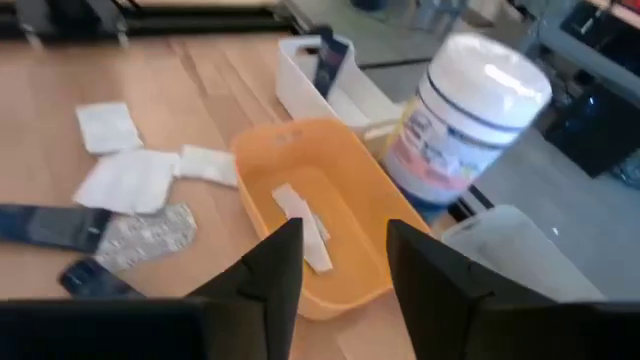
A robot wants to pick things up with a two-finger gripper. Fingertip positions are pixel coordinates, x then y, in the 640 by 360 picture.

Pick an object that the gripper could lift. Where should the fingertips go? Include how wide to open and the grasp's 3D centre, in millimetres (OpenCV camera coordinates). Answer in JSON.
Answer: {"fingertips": [[342, 296], [349, 333]], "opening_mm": 31, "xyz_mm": [22, 115, 272]}

